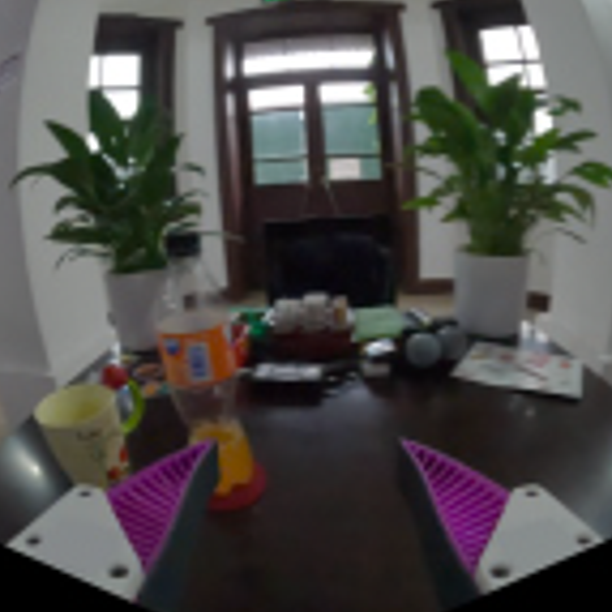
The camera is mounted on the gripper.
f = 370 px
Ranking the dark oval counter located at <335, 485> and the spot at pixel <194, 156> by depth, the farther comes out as the spot at pixel <194, 156>.
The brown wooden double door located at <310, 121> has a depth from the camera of 134 inches.
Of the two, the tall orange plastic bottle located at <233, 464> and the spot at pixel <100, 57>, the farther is the spot at pixel <100, 57>.
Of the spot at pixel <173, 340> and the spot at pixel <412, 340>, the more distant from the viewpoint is the spot at pixel <412, 340>.
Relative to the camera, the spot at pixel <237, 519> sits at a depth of 12 inches.
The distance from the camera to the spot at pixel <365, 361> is 22 inches.
